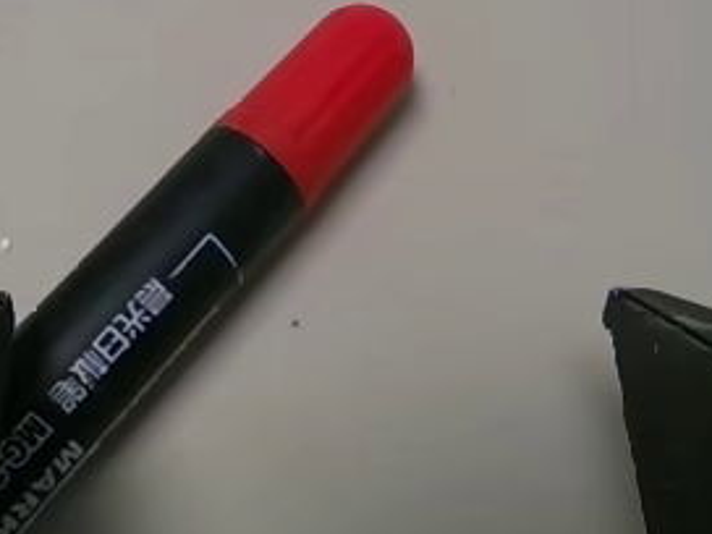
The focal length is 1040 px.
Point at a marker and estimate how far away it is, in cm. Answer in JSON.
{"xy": [155, 281], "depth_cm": 13.2}
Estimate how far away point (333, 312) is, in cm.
14.9
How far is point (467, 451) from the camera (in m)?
0.145
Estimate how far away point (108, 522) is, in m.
0.138
